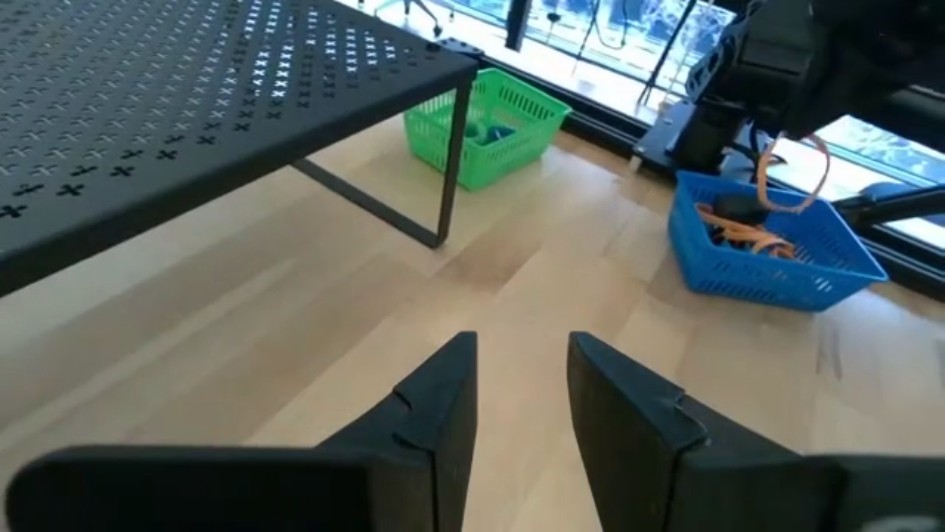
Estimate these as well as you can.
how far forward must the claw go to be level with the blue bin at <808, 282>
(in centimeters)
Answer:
26.3
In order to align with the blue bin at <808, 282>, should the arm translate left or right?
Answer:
right
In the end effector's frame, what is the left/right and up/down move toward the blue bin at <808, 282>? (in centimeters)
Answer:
25.8 right, 8.5 down
